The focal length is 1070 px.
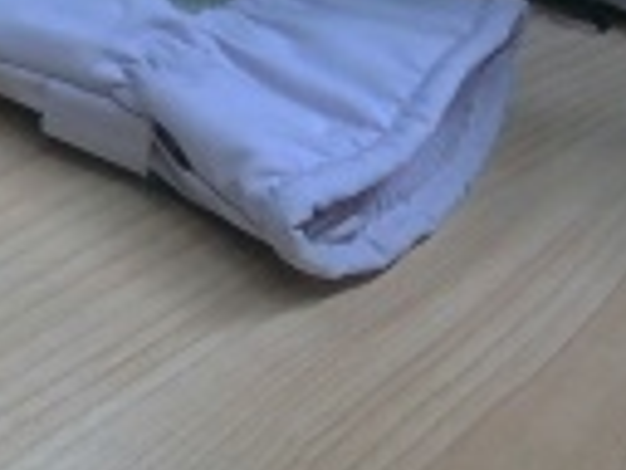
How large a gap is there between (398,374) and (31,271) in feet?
0.237

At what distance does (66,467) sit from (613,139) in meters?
0.188

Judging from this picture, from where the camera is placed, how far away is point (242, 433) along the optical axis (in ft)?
0.596

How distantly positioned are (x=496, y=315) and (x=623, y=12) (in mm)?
184

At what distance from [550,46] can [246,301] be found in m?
0.170

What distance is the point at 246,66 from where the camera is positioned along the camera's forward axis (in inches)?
9.05

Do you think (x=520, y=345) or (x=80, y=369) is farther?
(x=520, y=345)

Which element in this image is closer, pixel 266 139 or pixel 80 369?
pixel 80 369

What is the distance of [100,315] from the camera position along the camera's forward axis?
0.198 metres

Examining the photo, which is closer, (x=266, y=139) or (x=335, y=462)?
(x=335, y=462)

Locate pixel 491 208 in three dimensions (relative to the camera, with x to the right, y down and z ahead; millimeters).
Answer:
(39, -6, 260)

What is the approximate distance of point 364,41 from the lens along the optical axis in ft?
0.784

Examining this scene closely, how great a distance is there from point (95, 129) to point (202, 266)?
0.040 meters

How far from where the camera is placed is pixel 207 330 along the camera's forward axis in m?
0.201

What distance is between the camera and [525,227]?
0.840 feet

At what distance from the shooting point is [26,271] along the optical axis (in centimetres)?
20.3

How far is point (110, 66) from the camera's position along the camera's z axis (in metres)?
0.222

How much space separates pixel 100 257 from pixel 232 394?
44 mm

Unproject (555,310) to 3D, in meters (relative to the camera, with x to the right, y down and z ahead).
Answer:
(0.047, 0.015, 0.231)

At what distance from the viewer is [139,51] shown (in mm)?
223

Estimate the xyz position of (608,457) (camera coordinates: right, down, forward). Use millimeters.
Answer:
(49, 38, 199)
